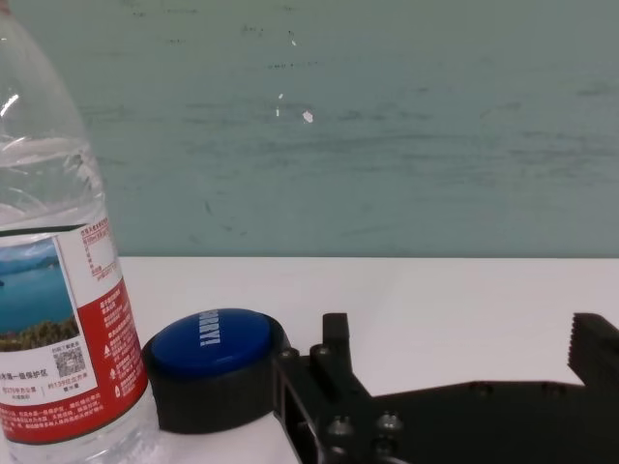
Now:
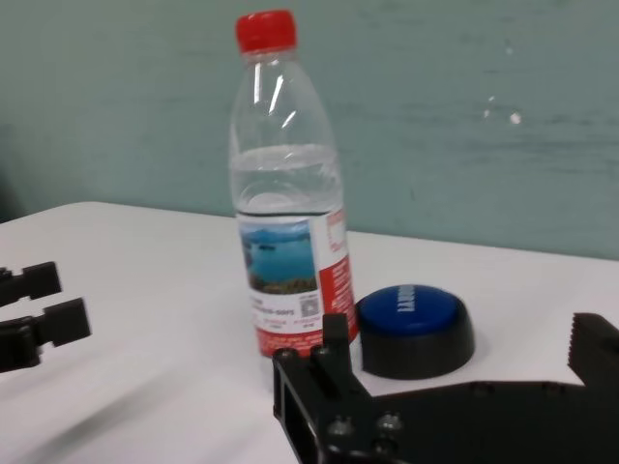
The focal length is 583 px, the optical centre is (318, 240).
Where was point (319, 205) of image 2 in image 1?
[68, 215]
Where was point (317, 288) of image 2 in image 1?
[78, 333]
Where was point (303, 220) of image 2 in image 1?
[44, 239]
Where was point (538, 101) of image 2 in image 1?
[329, 97]
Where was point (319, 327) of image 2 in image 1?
[88, 387]
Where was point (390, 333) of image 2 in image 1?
[192, 376]
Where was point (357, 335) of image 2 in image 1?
[147, 388]
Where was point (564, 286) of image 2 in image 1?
[379, 289]
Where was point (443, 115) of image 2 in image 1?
[232, 117]
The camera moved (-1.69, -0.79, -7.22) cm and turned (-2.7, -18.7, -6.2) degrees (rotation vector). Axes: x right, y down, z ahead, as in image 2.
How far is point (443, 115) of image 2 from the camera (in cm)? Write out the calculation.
In image 1: (232, 117)
Lens distortion: small
Corrected for the turn = (232, 117) rotated by (2.7, 18.7, 6.2) degrees = (440, 88)
Disparity in y = 88 - 115 = -27 px
Pixels from centre = 88 - 240 = -152 px
Depth = (focal length × move down - pixels from centre × move ahead) / disparity = (583 × (-0.79) - (-152) × (-7.22)) / (-27) = (-460.57 - 1097.44) / (-27) = -1558.01 / (-27) = 57.7 cm
